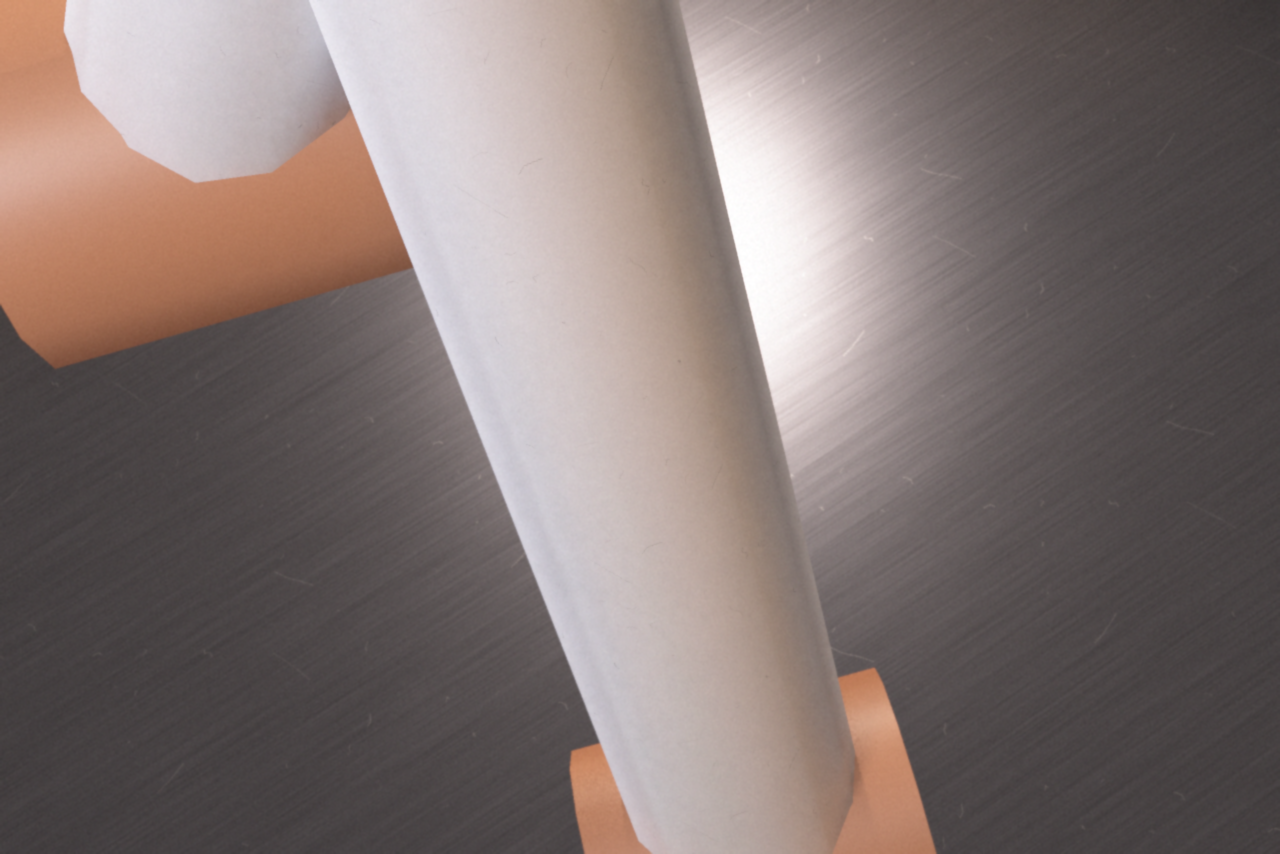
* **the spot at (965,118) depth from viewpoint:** 1092 mm
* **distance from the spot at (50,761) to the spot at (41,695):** 36 mm
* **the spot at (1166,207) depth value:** 1041 mm
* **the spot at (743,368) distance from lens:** 510 mm
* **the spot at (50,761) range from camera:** 983 mm
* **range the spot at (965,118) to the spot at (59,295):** 682 mm
